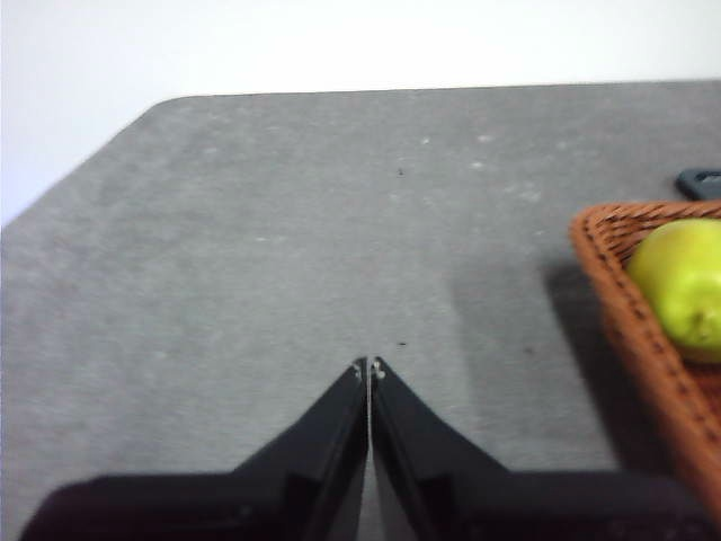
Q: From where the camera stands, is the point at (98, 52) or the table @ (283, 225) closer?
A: the table @ (283, 225)
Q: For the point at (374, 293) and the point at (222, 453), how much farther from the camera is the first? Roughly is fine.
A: 101 mm
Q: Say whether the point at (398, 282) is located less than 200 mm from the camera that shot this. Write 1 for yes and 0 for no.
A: 0
